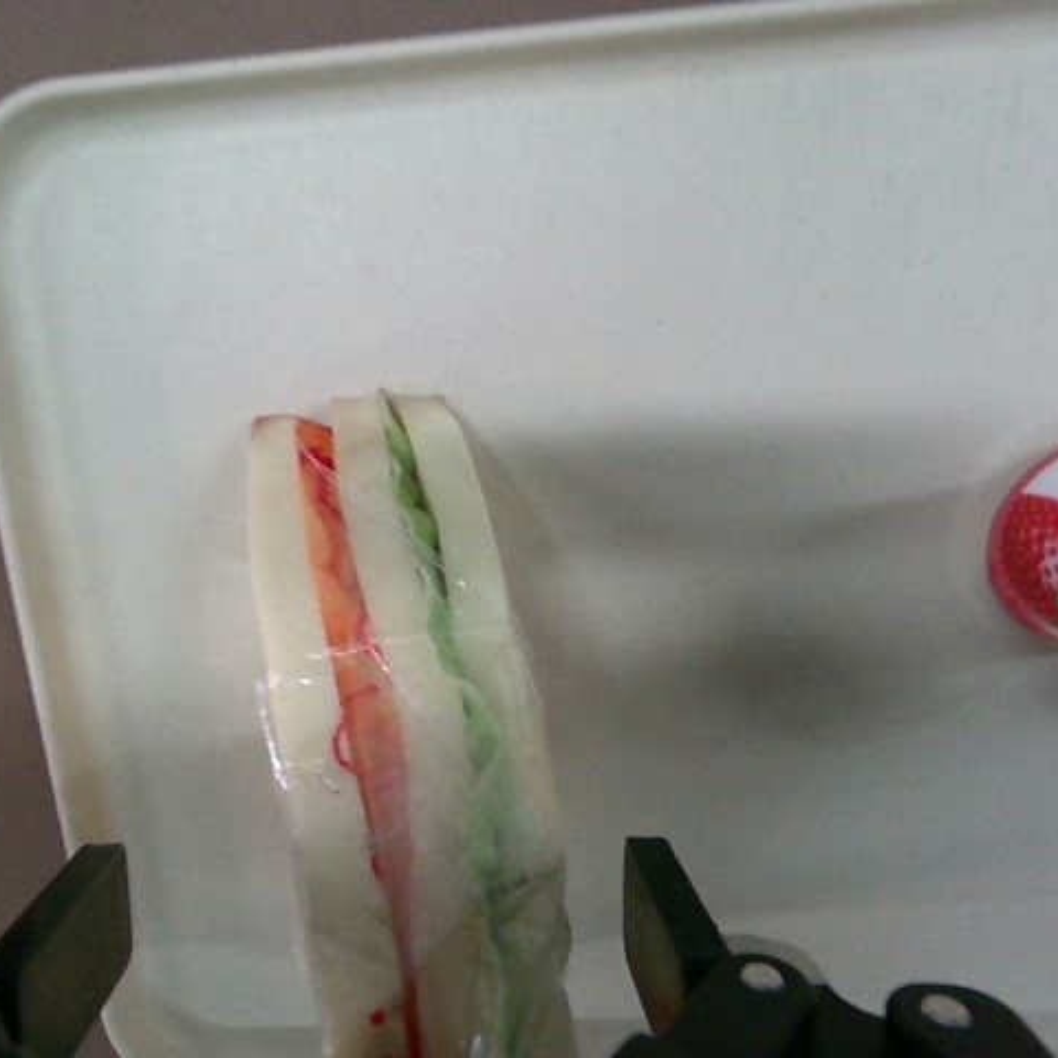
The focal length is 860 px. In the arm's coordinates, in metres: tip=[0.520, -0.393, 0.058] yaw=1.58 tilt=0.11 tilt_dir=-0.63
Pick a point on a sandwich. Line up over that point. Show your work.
Sandwich: at (406, 728)
Spot straight below the gripper: (370, 815)
Error right in the image ≈ 0.010 m
Error up in the image ≈ 0.029 m
Image right, in the arm's axes = (cos(yaw), sin(yaw)) = (cos(1.58), sin(1.58)) = (-0.009, 1.000)
Image up, in the arm's axes = (-sin(yaw), cos(yaw)) = (-1.000, -0.009)
Move = error right × image right + error up × image up = 0.010 × (-0.009, 1.000) + 0.029 × (-1.000, -0.009) = (-0.029, 0.010) m
Goal = tip + move = (0.520, -0.393) + (-0.029, 0.010) = (0.491, -0.383) m
Length of the move = √((-0.029)² + 0.010²) = 0.031 m
Lined up before moving (within 0.02 m)? 0.031 ≥ 0.02, so no
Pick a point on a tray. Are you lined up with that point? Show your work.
Tray: at (759, 285)
Spot straight below the gripper: (370, 815)
Error right in the image ≈ 0.082 m
Error up in the image ≈ 0.097 m
Image right, in the arm's axes = (cos(yaw), sin(yaw)) = (cos(1.58), sin(1.58)) = (-0.009, 1.000)
Image up, in the arm's axes = (-sin(yaw), cos(yaw)) = (-1.000, -0.009)
Move = error right × image right + error up × image up = 0.082 × (-0.009, 1.000) + 0.097 × (-1.000, -0.009) = (-0.098, 0.081) m
Goal = tip + move = (0.520, -0.393) + (-0.098, 0.081) = (0.422, -0.312) m
Length of the move = √((-0.098)² + 0.081²) = 0.127 m
Lined up (within 0.02 m)? 0.127 ≥ 0.02, so no
